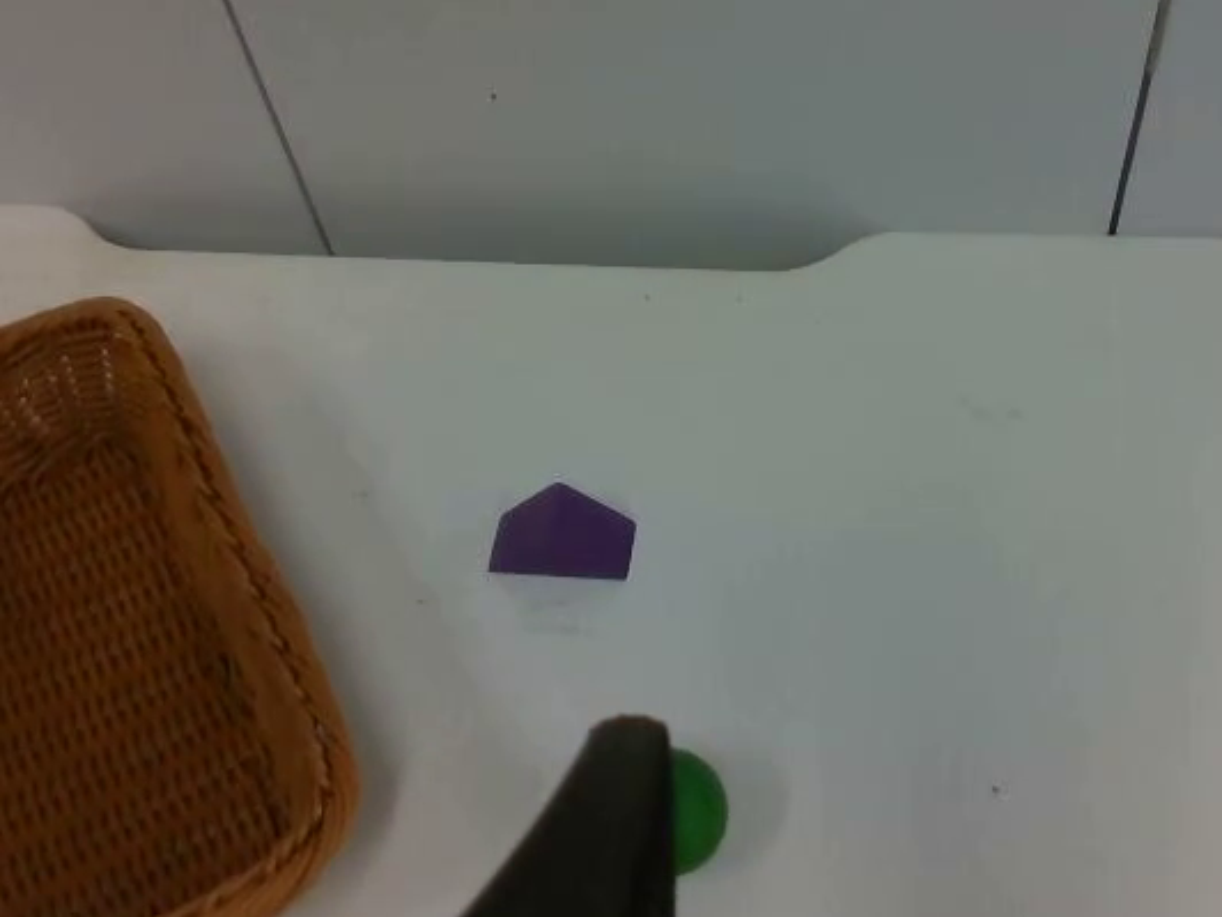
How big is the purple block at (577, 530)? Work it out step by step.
Actual size ≈ 5.8 cm
Opposite edges: (499, 526), (632, 534)
Size in the image = sqrt((632 - 499)^2 + (534 - 526)^2) = 133 px
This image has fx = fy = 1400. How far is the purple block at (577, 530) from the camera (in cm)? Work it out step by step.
Depth = focal length * actual size / size in the image = 1400 * 5.8 / 133 = 61.1 cm
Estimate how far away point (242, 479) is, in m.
0.630
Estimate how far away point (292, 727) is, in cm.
50.5
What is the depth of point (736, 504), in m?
0.605
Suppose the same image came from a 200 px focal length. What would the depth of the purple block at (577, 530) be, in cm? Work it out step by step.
Depth = focal length * actual size / size in the image = 200 * 5.8 / 133 = 8.7 cm
